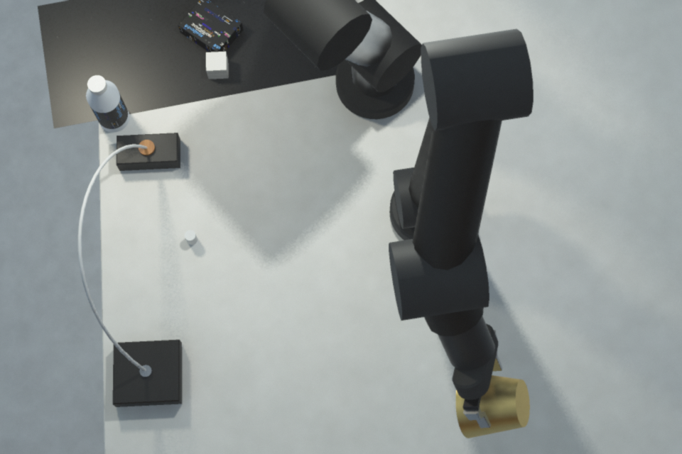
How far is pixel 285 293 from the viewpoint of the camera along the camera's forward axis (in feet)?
6.390

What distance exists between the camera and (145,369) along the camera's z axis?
6.153ft

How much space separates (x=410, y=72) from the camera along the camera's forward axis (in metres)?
2.029

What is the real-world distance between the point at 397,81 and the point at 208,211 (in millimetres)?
393

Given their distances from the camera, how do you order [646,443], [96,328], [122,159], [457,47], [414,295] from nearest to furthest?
[457,47] < [414,295] < [646,443] < [122,159] < [96,328]

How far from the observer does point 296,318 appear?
1.934 metres

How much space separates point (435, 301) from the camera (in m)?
1.366

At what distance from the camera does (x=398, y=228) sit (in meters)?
1.945

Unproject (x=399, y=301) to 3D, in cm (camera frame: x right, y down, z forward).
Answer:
(7.0, 9.0, 138.4)

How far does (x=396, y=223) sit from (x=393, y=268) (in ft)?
1.833

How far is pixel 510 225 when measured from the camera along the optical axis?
1.978m

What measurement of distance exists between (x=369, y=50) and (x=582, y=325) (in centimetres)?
58.1

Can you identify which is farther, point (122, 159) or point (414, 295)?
point (122, 159)

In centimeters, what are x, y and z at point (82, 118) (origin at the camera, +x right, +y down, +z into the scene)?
(-45.7, -19.3, 205.1)

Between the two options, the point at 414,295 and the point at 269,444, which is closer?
the point at 414,295

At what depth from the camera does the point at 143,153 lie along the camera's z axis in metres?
1.987

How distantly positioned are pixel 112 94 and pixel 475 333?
2.712 ft
